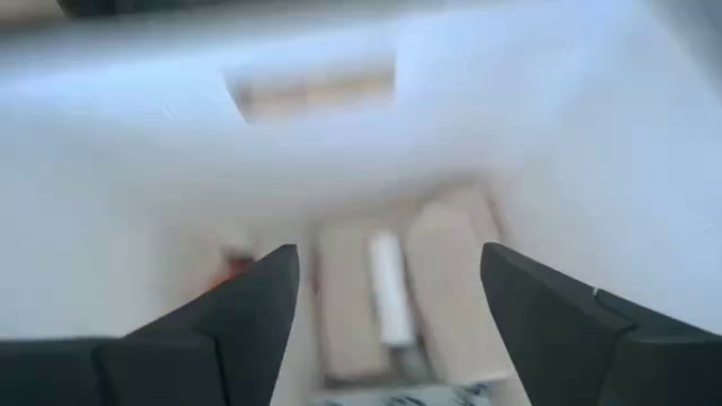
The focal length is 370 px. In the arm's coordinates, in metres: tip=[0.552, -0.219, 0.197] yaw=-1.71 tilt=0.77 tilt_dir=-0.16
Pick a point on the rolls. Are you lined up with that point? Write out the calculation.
Rolls: pixel (389, 288)
Spot straight below the gripper: (370, 319)
Gap right in the image ≈ 0.013 m
Gap up in the image ≈ 0.021 m
Image right, in the arm's axes = (cos(yaw), sin(yaw)) = (cos(-1.71), sin(-1.71)) = (-0.139, -0.990)
Image up, in the arm's axes = (-sin(yaw), cos(yaw)) = (0.990, -0.139)
Move = gap right × image right + gap up × image up = 0.013 × (-0.139, -0.990) + 0.021 × (0.990, -0.139) = (0.019, -0.016) m
Goal = tip + move = (0.552, -0.219) + (0.019, -0.016) = (0.571, -0.235) m
Distance to move = √(0.019² + (-0.016)²) = 0.025 m
Lined up (within 0.02 m)? 0.025 ≥ 0.02, so no
